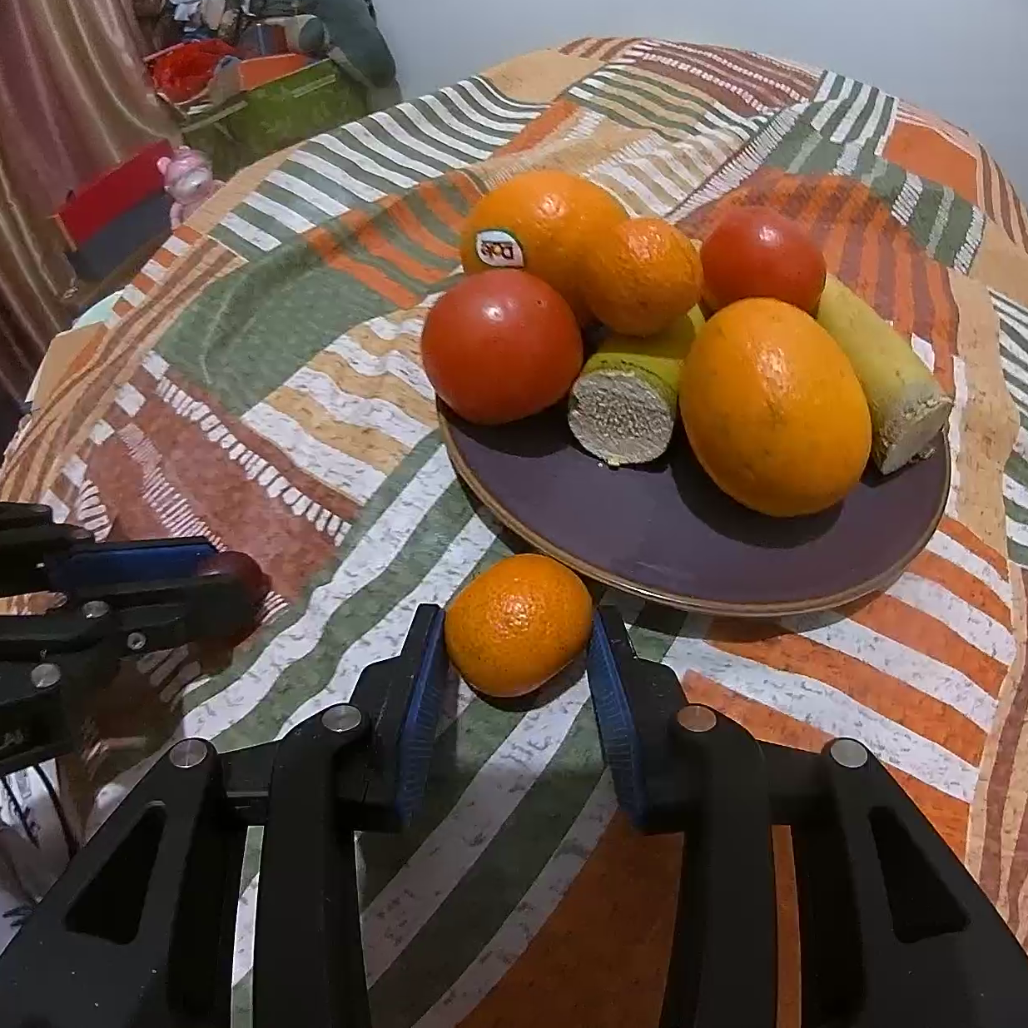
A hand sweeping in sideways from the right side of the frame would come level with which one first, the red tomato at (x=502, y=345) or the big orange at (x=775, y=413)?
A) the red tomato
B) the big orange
B
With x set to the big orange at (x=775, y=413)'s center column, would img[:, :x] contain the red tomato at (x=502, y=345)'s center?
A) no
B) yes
B
